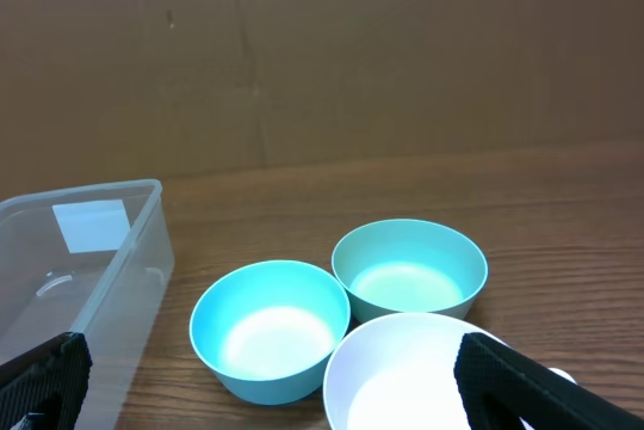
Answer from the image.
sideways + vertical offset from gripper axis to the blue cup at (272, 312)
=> 3 mm right, 150 mm down.
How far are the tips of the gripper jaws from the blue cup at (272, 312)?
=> 253 mm.
